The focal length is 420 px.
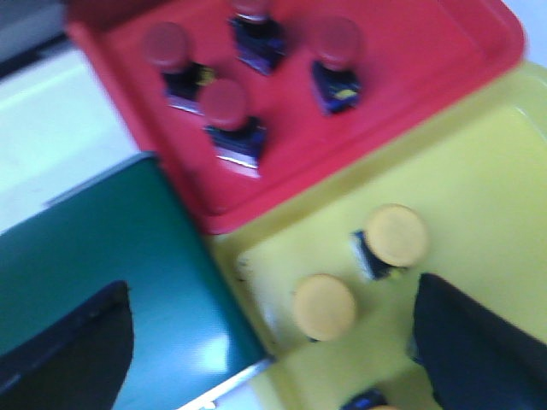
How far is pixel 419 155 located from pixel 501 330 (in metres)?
0.284

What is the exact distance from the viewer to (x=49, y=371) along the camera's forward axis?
7.4cm

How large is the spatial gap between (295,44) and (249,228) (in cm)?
18.2

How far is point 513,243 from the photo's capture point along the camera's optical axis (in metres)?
0.327

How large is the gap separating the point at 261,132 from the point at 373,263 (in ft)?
0.434

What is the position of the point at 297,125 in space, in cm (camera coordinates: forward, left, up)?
(36.3, -2.3, 6.0)

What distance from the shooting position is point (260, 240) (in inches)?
13.05

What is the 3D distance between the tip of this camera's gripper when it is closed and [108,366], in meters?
0.045

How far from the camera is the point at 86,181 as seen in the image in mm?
281

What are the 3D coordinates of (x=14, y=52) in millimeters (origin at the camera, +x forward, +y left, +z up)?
(387, 234, 130)

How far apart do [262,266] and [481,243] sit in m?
0.170

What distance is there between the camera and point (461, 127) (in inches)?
13.96

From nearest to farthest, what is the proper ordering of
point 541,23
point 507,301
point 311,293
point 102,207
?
point 311,293, point 102,207, point 507,301, point 541,23

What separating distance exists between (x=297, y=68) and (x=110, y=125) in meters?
0.173

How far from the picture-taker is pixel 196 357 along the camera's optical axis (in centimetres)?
24.9

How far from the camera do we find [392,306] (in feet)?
1.036

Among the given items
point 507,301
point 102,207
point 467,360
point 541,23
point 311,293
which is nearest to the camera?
point 467,360

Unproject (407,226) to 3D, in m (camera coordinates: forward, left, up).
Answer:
(0.260, -0.084, -0.019)

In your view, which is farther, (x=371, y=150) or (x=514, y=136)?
(x=514, y=136)

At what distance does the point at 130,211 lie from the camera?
0.276 m

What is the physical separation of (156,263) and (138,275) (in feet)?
0.044

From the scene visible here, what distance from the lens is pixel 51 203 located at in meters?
0.278

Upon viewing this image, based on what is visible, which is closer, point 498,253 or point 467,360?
point 467,360

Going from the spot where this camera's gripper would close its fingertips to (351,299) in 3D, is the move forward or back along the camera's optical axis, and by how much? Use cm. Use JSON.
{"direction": "forward", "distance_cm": 13.1}

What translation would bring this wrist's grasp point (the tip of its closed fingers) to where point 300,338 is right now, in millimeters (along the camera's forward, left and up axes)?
(195, -19, -74)

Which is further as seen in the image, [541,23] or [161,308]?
[541,23]

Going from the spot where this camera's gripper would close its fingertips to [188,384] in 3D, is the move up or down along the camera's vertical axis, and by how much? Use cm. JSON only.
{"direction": "down", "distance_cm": 7.7}
